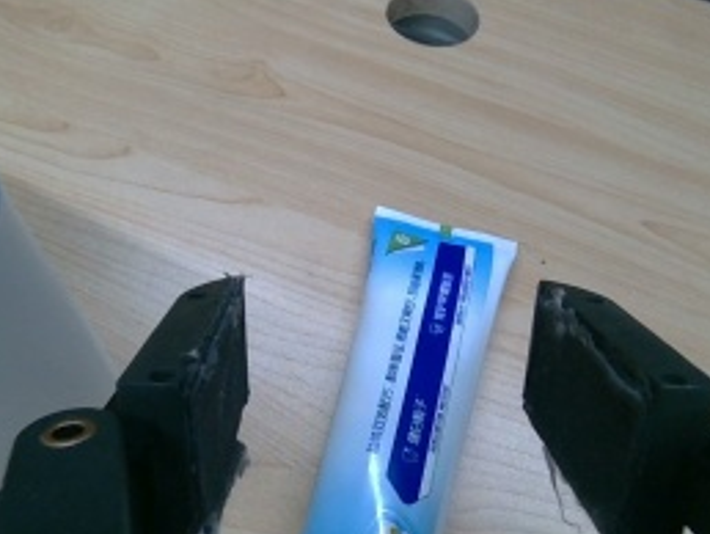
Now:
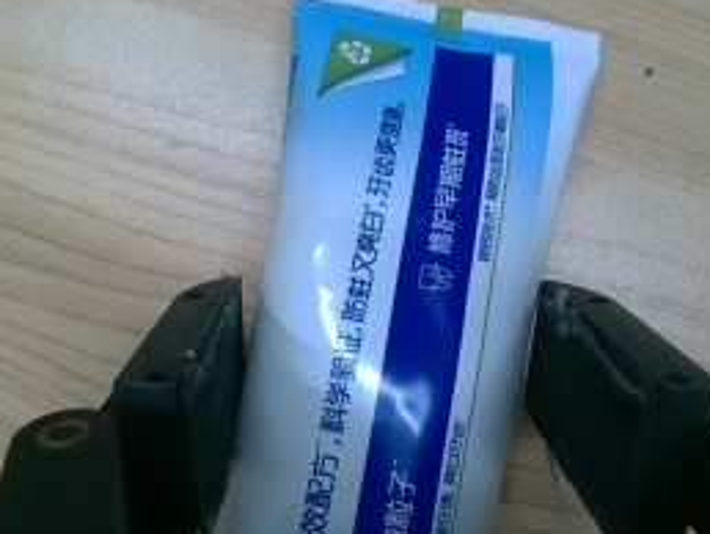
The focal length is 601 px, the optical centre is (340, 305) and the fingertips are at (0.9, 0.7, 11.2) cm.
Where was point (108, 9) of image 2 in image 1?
[283, 215]
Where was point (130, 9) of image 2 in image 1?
[294, 215]
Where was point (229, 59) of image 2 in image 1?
[340, 241]
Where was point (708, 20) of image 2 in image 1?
[571, 242]
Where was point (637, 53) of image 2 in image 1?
[536, 253]
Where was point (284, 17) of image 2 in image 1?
[367, 226]
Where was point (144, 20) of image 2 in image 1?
[300, 221]
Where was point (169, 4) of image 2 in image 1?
[312, 214]
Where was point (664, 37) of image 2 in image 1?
[550, 247]
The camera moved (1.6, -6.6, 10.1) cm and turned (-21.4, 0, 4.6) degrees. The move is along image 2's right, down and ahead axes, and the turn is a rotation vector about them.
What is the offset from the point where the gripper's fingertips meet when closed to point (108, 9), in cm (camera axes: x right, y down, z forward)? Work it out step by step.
In image 1: (283, 215)
Lens distortion: small
With the camera's turn undone = (283, 215) rotated by (21.4, 0, -4.6) degrees = (257, -35)
Shift in x = 257 - 108 = 149 px
Pixels from centre = 257 - 340 = -83 px
Depth = (focal length * move right - pixels from centre * move ahead) / shift = (601 * 1.6 - (-83) * 10.1) / 149 = (961.6 - (-838.3)) / 149 = 1799.9 / 149 = 12.1 cm
Right of the camera = (x - centre x) * depth / focal length = (108 - 340) * 12.1 / 601 = -4.7 cm
Down from the camera = (y - centre y) * depth / focal length = (9 - 305) * 12.1 / 601 = -6.0 cm
From the fingertips = (right, down, depth) - fingertips = (-4.7, -6.0, 12.1) - (0.9, 0.7, 11.2) = (-5.6, -6.7, 0.9) cm
Would closing now pinch that exact spot? no
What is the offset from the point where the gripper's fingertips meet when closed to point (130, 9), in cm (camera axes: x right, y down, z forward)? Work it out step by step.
In image 1: (294, 215)
Lens distortion: small
With the camera's turn undone = (294, 215) rotated by (21.4, 0, -4.6) degrees = (270, -36)
Shift in x = 270 - 130 = 140 px
Pixels from centre = 270 - 340 = -70 px
Depth = (focal length * move right - pixels from centre * move ahead) / shift = (601 * 1.6 - (-70) * 10.1) / 140 = (961.6 - (-707)) / 140 = 1668.6 / 140 = 11.9 cm
Right of the camera = (x - centre x) * depth / focal length = (130 - 340) * 11.9 / 601 = -4.2 cm
Down from the camera = (y - centre y) * depth / focal length = (9 - 305) * 11.9 / 601 = -5.9 cm
From the fingertips = (right, down, depth) - fingertips = (-4.2, -5.9, 11.9) - (0.9, 0.7, 11.2) = (-5.1, -6.6, 0.7) cm
Would closing now pinch that exact spot? no
